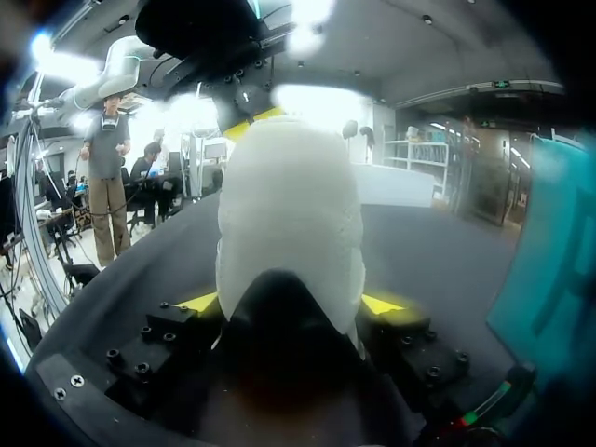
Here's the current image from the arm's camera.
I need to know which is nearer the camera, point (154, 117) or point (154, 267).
point (154, 267)
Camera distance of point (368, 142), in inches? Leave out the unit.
170.3
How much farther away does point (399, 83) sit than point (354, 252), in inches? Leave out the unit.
120.2
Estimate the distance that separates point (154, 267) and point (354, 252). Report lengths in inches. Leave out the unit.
8.1
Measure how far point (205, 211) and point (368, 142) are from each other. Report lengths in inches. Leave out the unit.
192.9
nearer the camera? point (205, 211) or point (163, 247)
point (163, 247)
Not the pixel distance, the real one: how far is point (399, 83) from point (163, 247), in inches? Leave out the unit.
202.5
